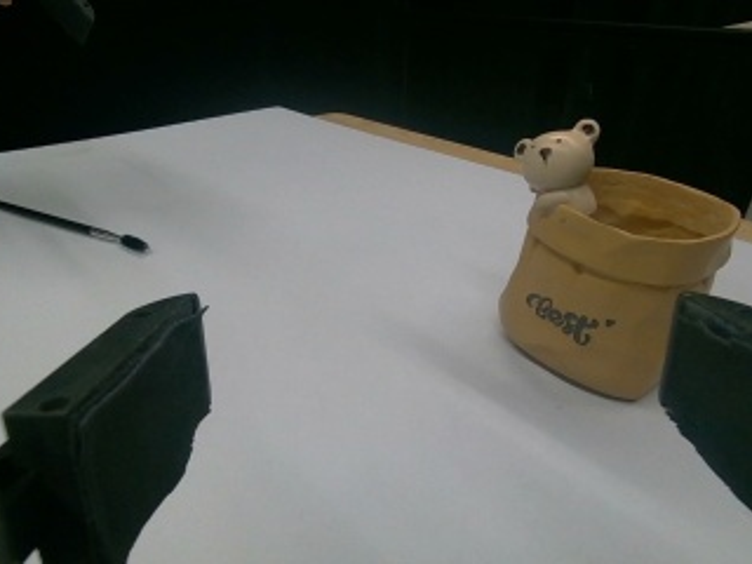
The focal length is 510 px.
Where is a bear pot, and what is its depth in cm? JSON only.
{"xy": [619, 276], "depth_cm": 18.9}
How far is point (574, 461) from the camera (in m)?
0.19
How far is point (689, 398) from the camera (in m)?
0.08
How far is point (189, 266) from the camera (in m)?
0.32
